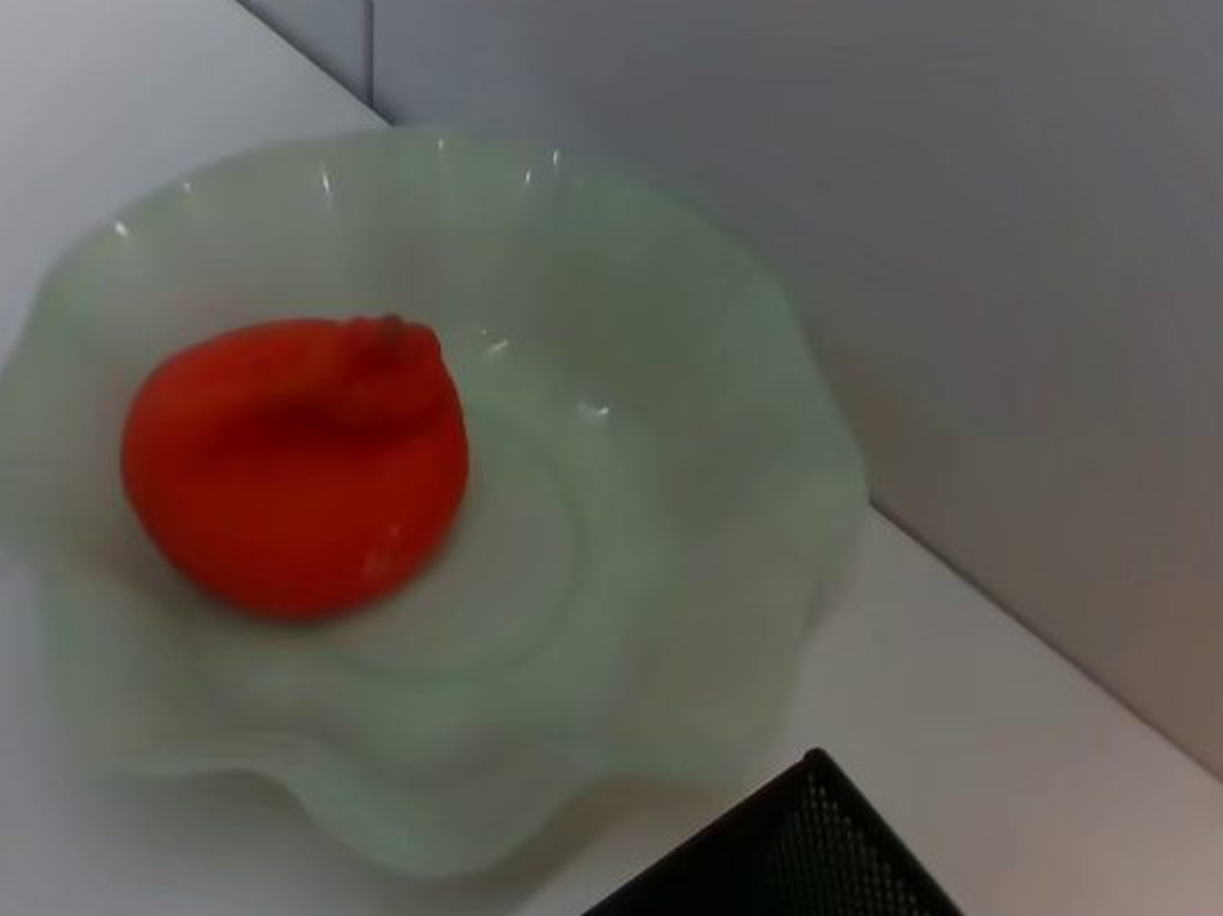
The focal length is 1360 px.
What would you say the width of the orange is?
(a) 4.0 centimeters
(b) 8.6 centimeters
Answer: (b) 8.6 centimeters
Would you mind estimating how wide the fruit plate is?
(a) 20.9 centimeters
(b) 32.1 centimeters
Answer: (a) 20.9 centimeters
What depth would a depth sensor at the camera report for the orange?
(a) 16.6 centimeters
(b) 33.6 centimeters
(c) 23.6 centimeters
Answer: (b) 33.6 centimeters
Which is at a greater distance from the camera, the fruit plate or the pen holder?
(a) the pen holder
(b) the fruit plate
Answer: (b) the fruit plate
